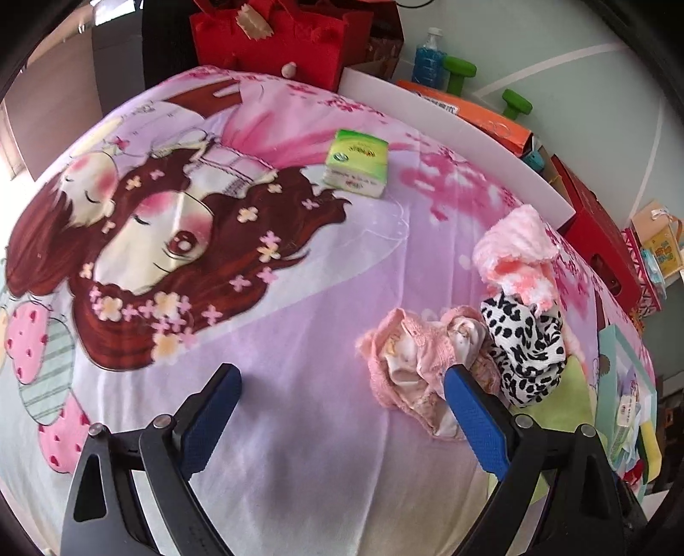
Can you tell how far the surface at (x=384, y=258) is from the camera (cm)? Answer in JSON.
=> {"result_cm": 16.9}
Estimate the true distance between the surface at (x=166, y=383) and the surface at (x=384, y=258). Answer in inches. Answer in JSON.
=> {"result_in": 5.8}
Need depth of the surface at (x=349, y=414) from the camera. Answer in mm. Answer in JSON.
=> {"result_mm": 121}
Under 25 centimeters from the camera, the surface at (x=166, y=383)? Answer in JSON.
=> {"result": true}
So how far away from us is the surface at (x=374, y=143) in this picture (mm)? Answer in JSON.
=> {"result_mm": 200}
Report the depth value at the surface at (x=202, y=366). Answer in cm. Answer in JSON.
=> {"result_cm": 11.3}
